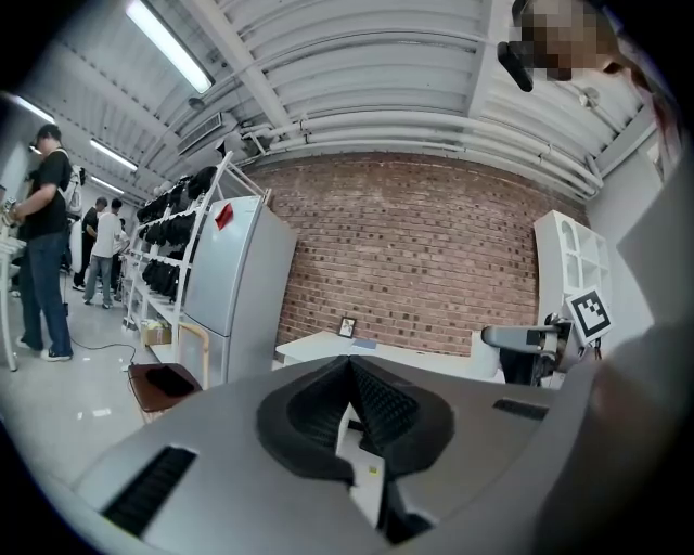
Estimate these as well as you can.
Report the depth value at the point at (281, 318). That's 1.36 m.
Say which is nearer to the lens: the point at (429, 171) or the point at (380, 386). That would be the point at (380, 386).
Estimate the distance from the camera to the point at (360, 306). Close to 1.23 m.
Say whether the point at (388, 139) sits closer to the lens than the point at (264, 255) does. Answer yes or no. No.
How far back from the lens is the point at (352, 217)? I'd estimate 1.36 m.
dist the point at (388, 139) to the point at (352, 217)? Looks like 0.84 m.
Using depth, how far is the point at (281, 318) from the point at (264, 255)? roughly 0.61 m
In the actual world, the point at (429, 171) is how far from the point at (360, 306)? approx 1.38 m
